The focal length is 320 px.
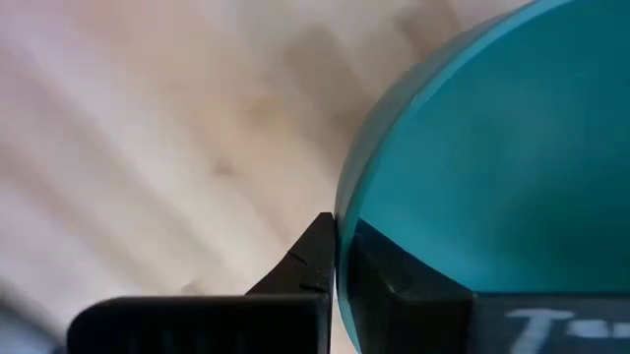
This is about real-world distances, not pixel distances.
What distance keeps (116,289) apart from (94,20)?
0.18 metres

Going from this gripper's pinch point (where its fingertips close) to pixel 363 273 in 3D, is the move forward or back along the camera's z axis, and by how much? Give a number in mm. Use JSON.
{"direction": "back", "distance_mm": 31}

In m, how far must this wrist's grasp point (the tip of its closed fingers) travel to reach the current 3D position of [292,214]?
0.10

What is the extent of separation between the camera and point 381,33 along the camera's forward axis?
0.533 ft

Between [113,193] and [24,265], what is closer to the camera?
[113,193]

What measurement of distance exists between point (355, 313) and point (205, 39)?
0.15 meters

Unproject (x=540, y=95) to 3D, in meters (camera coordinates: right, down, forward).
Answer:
(0.086, -0.031, 0.120)

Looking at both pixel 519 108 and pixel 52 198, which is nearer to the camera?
pixel 519 108

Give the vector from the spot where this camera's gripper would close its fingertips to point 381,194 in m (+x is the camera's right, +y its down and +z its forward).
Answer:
(0.015, -0.013, 0.011)

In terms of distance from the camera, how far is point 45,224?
0.21m

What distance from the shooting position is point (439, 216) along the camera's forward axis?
0.443 ft

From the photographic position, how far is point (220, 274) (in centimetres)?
22.2

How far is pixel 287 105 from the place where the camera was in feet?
0.58

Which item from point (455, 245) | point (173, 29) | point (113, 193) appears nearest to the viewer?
point (455, 245)

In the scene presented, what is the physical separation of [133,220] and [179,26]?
12.4cm

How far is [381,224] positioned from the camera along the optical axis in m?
0.12

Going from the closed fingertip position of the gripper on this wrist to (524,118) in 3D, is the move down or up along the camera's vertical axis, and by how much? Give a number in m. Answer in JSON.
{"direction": "up", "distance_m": 0.042}

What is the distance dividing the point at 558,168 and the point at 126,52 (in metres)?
0.21

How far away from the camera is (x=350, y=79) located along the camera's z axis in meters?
0.17

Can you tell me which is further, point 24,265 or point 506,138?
point 24,265

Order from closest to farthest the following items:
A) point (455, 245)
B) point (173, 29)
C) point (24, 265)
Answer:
point (455, 245) < point (173, 29) < point (24, 265)

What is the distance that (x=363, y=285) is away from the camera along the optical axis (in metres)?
0.08

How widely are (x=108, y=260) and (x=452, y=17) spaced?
0.843ft

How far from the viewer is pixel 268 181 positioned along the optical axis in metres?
0.19

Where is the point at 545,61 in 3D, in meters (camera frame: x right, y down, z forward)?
(0.082, -0.041, 0.111)

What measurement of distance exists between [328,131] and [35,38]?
161mm

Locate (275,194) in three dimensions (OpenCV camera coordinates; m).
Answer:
(-0.023, 0.009, 0.198)
